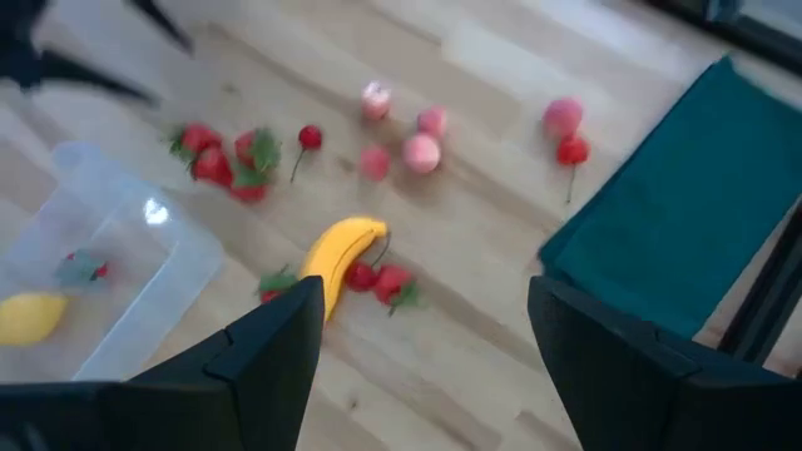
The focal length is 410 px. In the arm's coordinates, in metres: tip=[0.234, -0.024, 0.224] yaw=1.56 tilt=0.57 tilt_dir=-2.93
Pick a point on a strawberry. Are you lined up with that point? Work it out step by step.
Strawberry: pixel (209, 168)
Going straight down, the gripper lands at: (453, 303)
Error right in the image ≈ -0.209 m
Error up in the image ≈ 0.114 m
Image right, in the arm's axes = (cos(yaw), sin(yaw)) = (cos(1.56), sin(1.56)) = (0.011, 1.000)
Image up, in the arm's axes = (-sin(yaw), cos(yaw)) = (-1.000, 0.011)
Move = error right * image right + error up * image up = -0.209 * (0.011, 1.000) + 0.114 * (-1.000, 0.011) = (-0.116, -0.208) m
Goal = tip + move = (0.234, -0.024) + (-0.116, -0.208) = (0.118, -0.232) m
Distance to move = sqrt((-0.116)^2 + (-0.208)^2) = 0.238 m
Lined up (within 0.02 m)? 0.238 >= 0.02, so no
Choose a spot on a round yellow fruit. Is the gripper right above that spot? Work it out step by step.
Round yellow fruit: pixel (31, 311)
Going straight down, the gripper lands at: (453, 303)
Error right in the image ≈ -0.350 m
Error up in the image ≈ -0.011 m
Image right, in the arm's axes = (cos(yaw), sin(yaw)) = (cos(1.56), sin(1.56)) = (0.011, 1.000)
Image up, in the arm's axes = (-sin(yaw), cos(yaw)) = (-1.000, 0.011)
Move = error right * image right + error up * image up = -0.350 * (0.011, 1.000) + (-0.011) * (-1.000, 0.011) = (0.007, -0.350) m
Goal = tip + move = (0.234, -0.024) + (0.007, -0.350) = (0.241, -0.374) m
Distance to move = sqrt(0.007^2 + (-0.350)^2) = 0.350 m
Lined up (within 0.02 m)? 0.350 >= 0.02, so no
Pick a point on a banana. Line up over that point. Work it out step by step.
Banana: pixel (343, 242)
Going straight down, the gripper lands at: (453, 303)
Error right in the image ≈ -0.086 m
Error up in the image ≈ 0.047 m
Image right, in the arm's axes = (cos(yaw), sin(yaw)) = (cos(1.56), sin(1.56)) = (0.011, 1.000)
Image up, in the arm's axes = (-sin(yaw), cos(yaw)) = (-1.000, 0.011)
Move = error right * image right + error up * image up = -0.086 * (0.011, 1.000) + 0.047 * (-1.000, 0.011) = (-0.048, -0.085) m
Goal = tip + move = (0.234, -0.024) + (-0.048, -0.085) = (0.186, -0.109) m
Distance to move = sqrt((-0.048)^2 + (-0.085)^2) = 0.098 m
Already lined up (within 0.02 m)? 0.098 >= 0.02, so no
